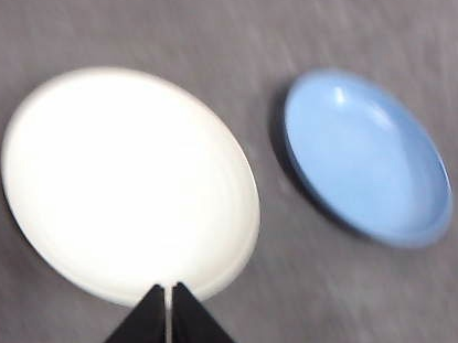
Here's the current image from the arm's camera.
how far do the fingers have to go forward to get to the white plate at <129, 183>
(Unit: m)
0.268 m
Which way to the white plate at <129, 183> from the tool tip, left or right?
Left
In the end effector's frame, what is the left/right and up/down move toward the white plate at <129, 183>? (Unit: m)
0.033 m left, 0.073 m down
